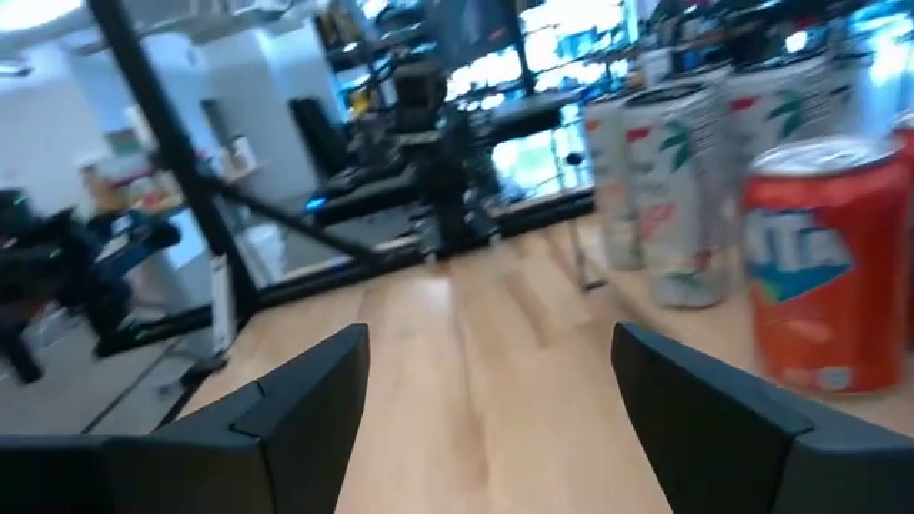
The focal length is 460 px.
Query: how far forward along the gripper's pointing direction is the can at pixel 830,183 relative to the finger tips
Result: About 10.2 cm.
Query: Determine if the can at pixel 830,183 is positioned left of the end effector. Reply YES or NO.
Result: NO.
